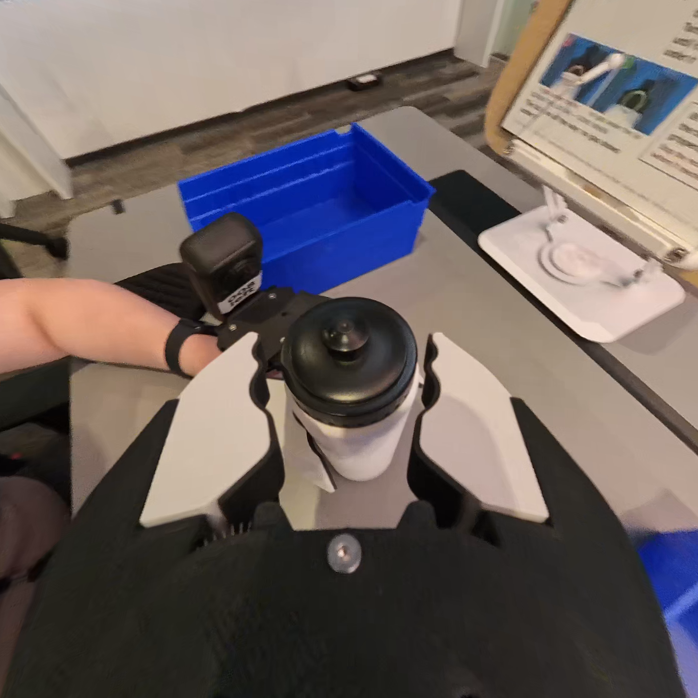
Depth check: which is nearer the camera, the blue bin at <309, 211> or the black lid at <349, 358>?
The black lid sits closer.
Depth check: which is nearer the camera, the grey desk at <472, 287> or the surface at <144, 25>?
The grey desk at <472, 287> sits closer.
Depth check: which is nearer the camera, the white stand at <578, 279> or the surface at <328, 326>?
The surface at <328, 326> sits closer.
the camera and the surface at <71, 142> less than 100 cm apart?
No
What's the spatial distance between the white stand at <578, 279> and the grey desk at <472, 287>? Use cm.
Somewhere around 14 cm.
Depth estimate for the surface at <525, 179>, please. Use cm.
170 cm.
